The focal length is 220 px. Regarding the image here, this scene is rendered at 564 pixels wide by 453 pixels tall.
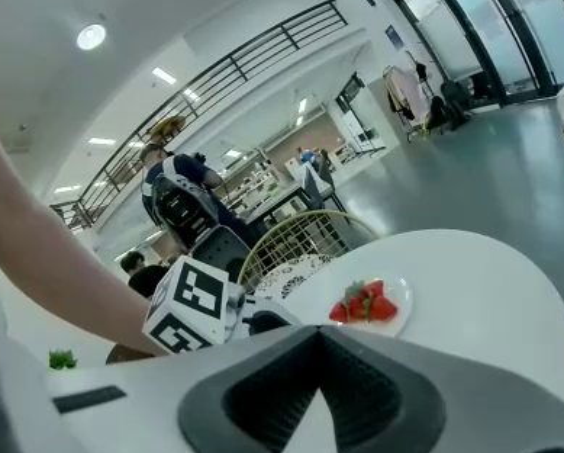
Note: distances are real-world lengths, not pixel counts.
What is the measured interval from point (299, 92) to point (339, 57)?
1.171m

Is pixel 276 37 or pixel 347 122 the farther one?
pixel 347 122

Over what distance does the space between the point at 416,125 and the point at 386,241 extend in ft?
13.841

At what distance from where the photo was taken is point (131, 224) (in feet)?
15.634

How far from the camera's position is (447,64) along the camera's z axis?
97.26 inches

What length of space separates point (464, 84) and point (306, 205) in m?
3.461

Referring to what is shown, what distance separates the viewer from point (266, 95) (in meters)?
3.993

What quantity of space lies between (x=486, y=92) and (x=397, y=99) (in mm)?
1577

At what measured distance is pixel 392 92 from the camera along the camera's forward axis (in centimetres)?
338.7

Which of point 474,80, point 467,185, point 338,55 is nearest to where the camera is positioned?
point 467,185

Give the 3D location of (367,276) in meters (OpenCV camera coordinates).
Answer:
(0.150, 0.091, 0.365)

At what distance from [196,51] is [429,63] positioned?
14.782ft

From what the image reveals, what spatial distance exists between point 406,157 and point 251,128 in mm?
3259

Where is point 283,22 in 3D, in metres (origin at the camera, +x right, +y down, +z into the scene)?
(-0.149, -4.186, 3.574)

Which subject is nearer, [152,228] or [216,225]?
[216,225]

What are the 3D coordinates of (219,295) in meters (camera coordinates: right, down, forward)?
(-0.067, 0.073, 0.230)

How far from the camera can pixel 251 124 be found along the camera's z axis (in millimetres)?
4544

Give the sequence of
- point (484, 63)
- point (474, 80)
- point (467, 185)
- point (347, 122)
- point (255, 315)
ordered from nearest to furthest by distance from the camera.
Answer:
point (255, 315)
point (467, 185)
point (484, 63)
point (474, 80)
point (347, 122)

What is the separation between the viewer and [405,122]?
12.263 ft

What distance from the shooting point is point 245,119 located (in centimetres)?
439.9

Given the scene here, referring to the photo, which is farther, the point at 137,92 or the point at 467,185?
the point at 137,92

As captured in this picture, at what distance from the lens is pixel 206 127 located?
4191 millimetres

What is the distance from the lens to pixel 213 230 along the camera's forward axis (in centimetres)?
131.2
